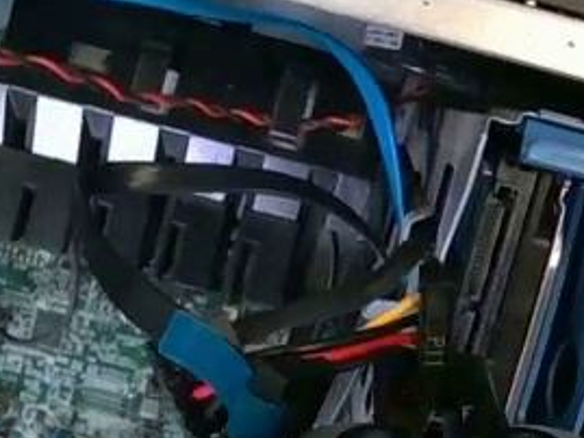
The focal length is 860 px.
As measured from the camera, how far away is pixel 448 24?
15.5 cm

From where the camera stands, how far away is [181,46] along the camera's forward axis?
0.728 feet

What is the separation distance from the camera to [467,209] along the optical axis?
18.3 cm

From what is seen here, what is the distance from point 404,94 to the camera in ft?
0.737

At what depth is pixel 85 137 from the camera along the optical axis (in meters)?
0.235

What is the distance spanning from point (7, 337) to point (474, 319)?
193 mm

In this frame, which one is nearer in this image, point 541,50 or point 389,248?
point 541,50

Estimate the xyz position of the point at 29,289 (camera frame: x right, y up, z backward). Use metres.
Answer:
(-0.095, -0.025, -0.324)

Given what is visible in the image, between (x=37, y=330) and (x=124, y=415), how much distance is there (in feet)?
0.147

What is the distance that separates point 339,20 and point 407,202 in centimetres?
5.4

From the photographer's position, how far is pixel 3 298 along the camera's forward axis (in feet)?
1.067

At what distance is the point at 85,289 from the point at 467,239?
18.0cm

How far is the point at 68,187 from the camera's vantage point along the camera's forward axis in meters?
0.240

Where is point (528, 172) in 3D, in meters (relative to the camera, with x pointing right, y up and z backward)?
(0.050, 0.010, -0.177)

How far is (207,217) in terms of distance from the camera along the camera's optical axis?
0.240 m

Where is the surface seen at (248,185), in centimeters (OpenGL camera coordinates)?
(-1.1, 0.9, -23.1)

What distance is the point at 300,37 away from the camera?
8.84 inches

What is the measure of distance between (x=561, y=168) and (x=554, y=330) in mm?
70

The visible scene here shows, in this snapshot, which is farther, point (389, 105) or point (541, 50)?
point (389, 105)
